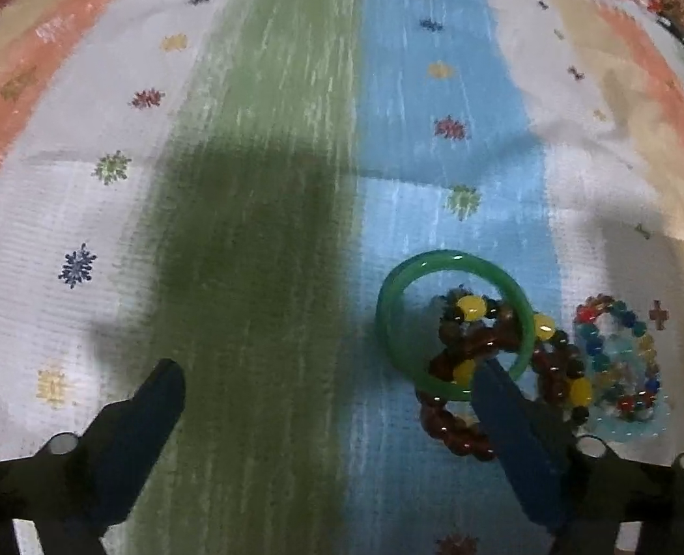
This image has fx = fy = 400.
From the camera, how far is the surface at [332, 542]? Roughly is fine.
approximately 14 centimeters
quick q: the surface at [658, 192] under 10 centimeters from the cam?
no
Is the surface at [253, 378] at less than 30 centimeters from the camera?
yes
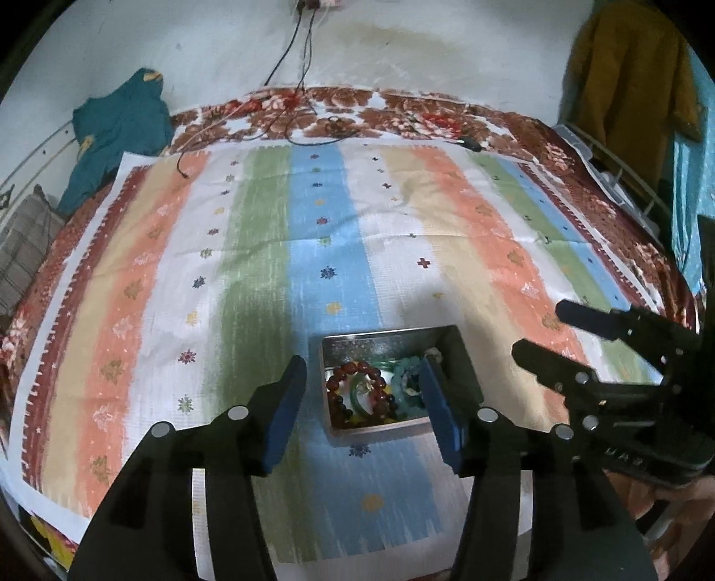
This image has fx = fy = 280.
From the camera, how far is the surface at [167, 297]? Roughly is fine.
approximately 32 centimeters
quick q: the surface at [510, 233] under 89 centimeters from the cam?
yes
Is the surface at [531, 375] at less than 10 centimeters from the camera?
no
